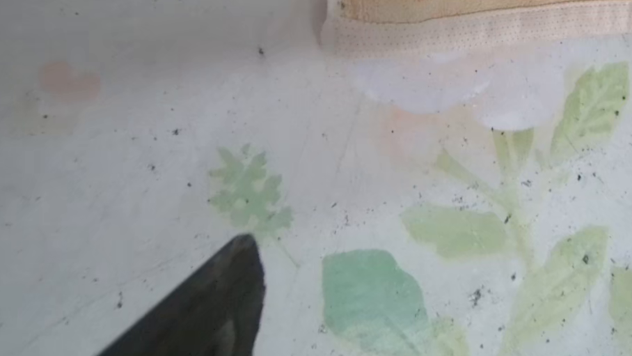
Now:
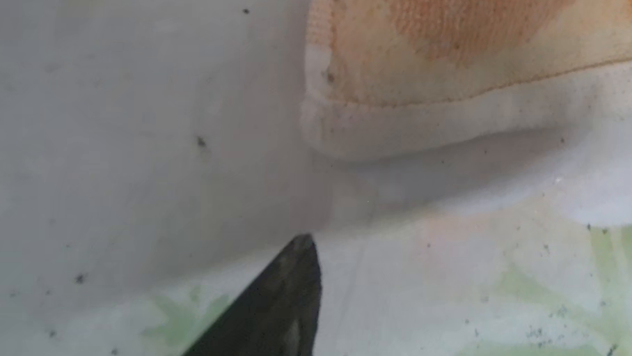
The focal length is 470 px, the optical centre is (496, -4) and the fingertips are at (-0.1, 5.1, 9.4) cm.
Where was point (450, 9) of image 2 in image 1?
out of view
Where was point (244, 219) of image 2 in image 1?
[281, 102]
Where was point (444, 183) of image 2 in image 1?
[403, 91]
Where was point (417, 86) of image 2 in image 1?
[392, 11]
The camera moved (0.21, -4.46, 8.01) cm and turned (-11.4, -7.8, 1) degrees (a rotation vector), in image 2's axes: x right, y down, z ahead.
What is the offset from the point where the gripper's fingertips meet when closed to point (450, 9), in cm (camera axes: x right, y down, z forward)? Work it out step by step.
In image 1: out of view, so can't triangulate
Estimated depth ≈ 10.3 cm
Right of the camera = (x - centre x) · depth / focal length = (450 - 496) · 10.3 / 470 = -1.0 cm
Down from the camera = (y - centre y) · depth / focal length = (9 - (-4)) · 10.3 / 470 = 0.3 cm
From the fingertips = (right, down, depth) - fingertips = (-1.0, 0.3, 10.3) - (-0.1, 5.1, 9.4) = (-0.9, -4.8, 0.9) cm
Between the fingers? no
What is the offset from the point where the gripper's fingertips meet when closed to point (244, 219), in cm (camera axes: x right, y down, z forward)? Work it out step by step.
In image 1: (281, 102)
Lens distortion: small
With the camera's turn undone = (281, 102) rotated by (11.4, 7.8, -1) degrees = (359, 7)
Disparity in y = 7 - 219 = -212 px
Pixels from centre = 7 - (-4) = 11 px
Depth = (focal length · move down - pixels from centre · move ahead) / disparity = (470 · (-4.46) - 11 · 8.01) / (-212) = (-2096.2 - 88.11) / (-212) = -2184.31 / (-212) = 10.3 cm
Right of the camera ≈ -5.5 cm
Down from the camera ≈ 4.6 cm
From the fingertips = (right, down, depth) - fingertips = (-5.5, 4.6, 10.3) - (-0.1, 5.1, 9.4) = (-5.4, -0.5, 0.9) cm
Between the fingers? no
